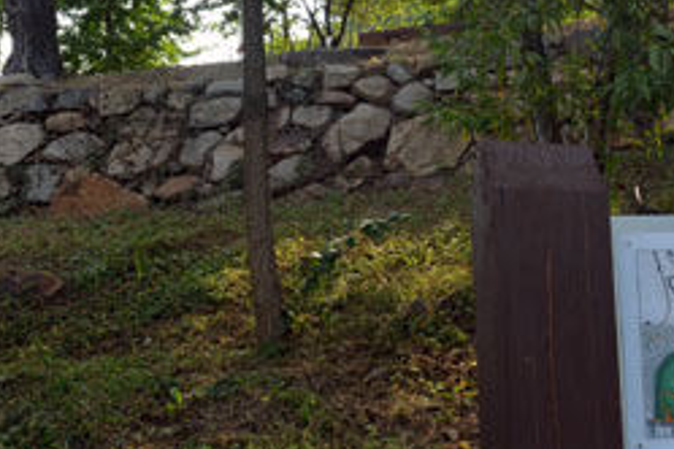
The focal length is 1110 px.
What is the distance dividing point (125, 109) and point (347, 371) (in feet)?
21.1

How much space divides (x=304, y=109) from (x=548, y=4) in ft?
20.4

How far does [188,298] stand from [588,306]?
14.9ft

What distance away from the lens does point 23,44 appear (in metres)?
12.5

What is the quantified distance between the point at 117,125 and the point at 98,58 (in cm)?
500

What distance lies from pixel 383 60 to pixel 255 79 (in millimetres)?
4760

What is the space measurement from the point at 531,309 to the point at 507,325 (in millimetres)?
76

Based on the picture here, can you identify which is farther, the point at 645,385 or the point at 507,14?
the point at 507,14

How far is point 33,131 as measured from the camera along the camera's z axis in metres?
11.4

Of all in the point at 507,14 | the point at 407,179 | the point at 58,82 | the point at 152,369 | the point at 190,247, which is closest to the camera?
the point at 507,14

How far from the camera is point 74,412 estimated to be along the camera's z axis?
5591 millimetres

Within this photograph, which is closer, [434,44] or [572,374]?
[572,374]

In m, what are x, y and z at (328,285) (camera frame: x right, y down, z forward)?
(-0.06, 0.37, 6.77)

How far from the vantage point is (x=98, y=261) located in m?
8.31

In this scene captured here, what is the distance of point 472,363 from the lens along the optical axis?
538cm

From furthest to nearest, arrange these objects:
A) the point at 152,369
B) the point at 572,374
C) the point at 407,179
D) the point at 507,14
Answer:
the point at 407,179 > the point at 152,369 > the point at 507,14 > the point at 572,374

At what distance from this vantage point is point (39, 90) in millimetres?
11684

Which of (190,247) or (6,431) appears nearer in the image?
(6,431)

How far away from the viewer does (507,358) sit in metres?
2.93

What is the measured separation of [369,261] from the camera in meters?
7.19

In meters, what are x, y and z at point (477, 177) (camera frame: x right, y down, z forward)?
(0.37, -0.13, 3.05)

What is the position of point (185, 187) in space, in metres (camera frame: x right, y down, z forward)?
(-1.48, -0.36, 10.69)

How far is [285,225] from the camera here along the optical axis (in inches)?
345
